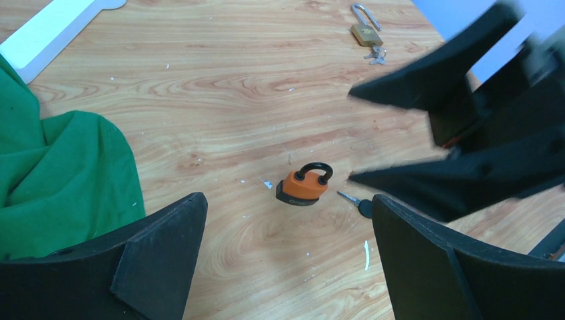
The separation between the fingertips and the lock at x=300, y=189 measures 0.144 metres.
